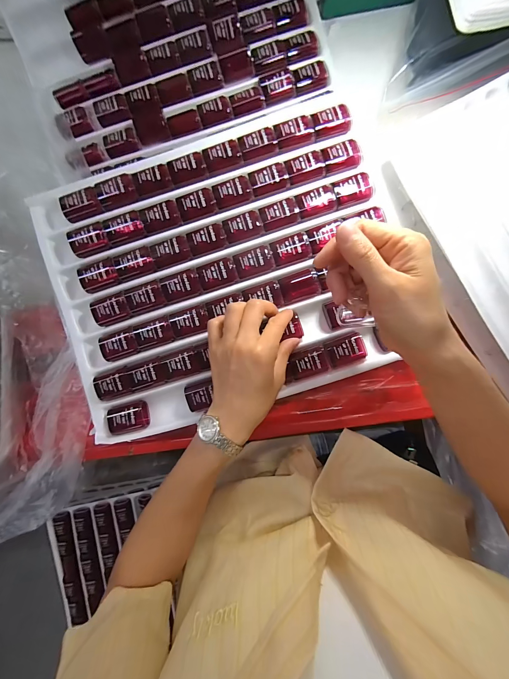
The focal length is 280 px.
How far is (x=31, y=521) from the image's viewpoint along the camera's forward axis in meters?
0.341

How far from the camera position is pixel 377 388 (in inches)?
14.57

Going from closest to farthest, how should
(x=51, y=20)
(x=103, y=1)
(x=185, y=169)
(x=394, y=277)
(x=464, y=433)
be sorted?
(x=394, y=277) < (x=464, y=433) < (x=185, y=169) < (x=103, y=1) < (x=51, y=20)

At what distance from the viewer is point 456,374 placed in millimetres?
200

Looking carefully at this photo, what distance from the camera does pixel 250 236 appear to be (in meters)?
0.315

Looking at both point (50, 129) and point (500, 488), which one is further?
point (50, 129)

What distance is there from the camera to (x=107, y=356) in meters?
0.322

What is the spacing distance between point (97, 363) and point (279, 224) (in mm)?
269

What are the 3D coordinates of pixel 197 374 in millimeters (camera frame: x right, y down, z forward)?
(-66, 40, 322)

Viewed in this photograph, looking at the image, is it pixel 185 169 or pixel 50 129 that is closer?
pixel 185 169

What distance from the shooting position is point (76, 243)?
1.037ft

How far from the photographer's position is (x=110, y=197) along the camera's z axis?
1.043 feet

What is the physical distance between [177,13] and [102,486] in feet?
2.917

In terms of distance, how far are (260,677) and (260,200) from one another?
37.2cm

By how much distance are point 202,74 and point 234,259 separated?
10.22 inches

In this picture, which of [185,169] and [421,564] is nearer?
[421,564]

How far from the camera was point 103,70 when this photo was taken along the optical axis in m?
0.375

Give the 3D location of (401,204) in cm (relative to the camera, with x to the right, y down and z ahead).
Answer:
(18.7, -17.3, 35.7)

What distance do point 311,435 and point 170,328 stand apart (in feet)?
0.794

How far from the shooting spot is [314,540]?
22.7 centimetres

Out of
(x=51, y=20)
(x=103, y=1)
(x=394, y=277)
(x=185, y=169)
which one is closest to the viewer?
(x=394, y=277)

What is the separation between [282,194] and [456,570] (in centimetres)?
35.9

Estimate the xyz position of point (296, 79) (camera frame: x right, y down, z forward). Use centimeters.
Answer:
(5.4, -33.3, 35.8)
